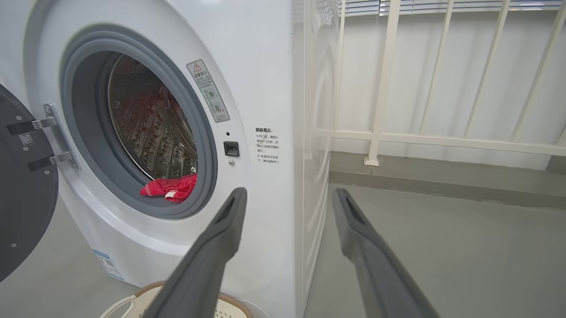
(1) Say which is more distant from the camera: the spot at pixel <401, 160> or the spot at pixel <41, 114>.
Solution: The spot at pixel <401, 160>
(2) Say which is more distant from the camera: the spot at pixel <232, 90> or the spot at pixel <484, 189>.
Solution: The spot at pixel <484, 189>
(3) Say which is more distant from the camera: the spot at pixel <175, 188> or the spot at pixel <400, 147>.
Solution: The spot at pixel <400, 147>
